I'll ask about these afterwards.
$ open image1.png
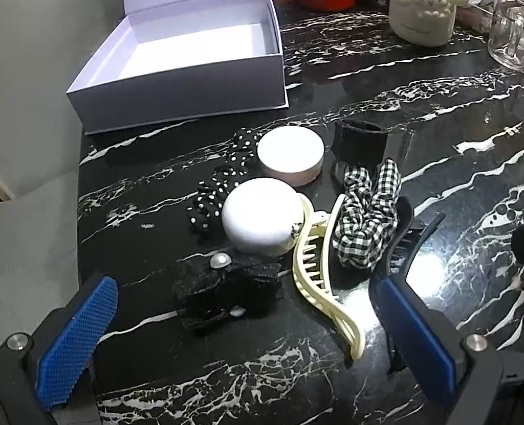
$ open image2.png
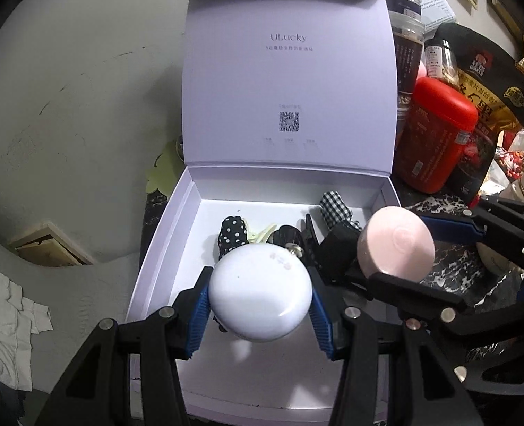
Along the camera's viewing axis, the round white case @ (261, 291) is 87 mm out.
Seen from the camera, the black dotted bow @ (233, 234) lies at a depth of 179 mm.
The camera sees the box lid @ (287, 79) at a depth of 172 mm.
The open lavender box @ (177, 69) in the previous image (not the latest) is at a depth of 252 mm.
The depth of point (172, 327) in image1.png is 185 mm.
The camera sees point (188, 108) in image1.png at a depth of 289 mm.
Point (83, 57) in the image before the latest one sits 529 mm from the camera.
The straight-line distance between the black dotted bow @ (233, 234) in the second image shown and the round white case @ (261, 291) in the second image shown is 96 mm.
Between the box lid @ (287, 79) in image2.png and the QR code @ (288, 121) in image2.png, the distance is 43 mm.
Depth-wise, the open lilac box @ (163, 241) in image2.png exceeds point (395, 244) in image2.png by 82 mm.
